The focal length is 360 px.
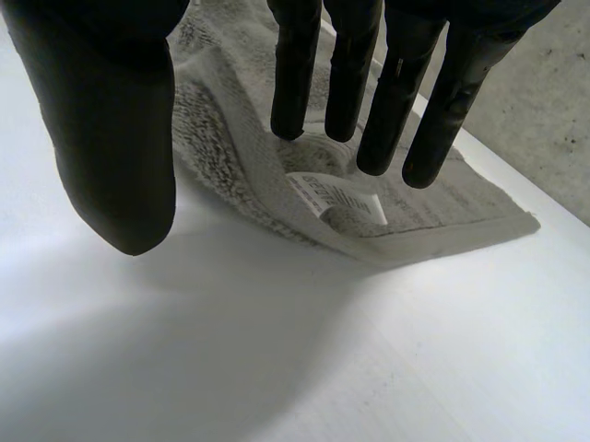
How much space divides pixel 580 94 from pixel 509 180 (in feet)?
0.51

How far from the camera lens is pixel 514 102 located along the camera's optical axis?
56.7 cm

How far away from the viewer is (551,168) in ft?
1.80

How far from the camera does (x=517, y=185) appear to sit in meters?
0.53

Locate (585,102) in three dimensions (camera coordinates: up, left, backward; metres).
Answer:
(0.164, -0.417, -0.510)

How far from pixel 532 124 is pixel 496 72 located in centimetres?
10.1

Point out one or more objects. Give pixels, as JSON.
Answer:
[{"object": "grey towel", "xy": [222, 121]}, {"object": "white table", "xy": [277, 360]}]

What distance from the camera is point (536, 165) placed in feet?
1.84

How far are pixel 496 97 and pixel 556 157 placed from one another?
130 mm

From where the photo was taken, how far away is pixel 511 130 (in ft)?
1.89

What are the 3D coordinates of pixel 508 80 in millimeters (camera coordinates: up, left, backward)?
(217, -342, -567)

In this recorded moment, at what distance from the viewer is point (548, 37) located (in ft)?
1.73

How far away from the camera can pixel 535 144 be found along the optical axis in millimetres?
558

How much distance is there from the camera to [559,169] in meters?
0.54
